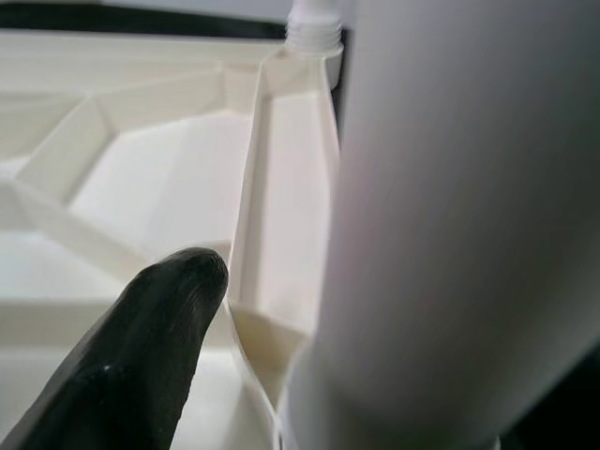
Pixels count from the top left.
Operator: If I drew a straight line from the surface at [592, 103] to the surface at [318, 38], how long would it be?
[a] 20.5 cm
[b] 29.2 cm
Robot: [b] 29.2 cm
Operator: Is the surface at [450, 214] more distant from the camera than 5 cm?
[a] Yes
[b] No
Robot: [a] Yes
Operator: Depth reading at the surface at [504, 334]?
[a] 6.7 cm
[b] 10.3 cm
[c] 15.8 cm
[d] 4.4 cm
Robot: [a] 6.7 cm
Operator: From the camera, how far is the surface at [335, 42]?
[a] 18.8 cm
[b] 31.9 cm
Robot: [b] 31.9 cm
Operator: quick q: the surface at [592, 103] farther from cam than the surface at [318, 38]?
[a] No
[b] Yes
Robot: [a] No
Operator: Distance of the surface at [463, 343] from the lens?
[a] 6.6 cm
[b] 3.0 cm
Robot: [a] 6.6 cm
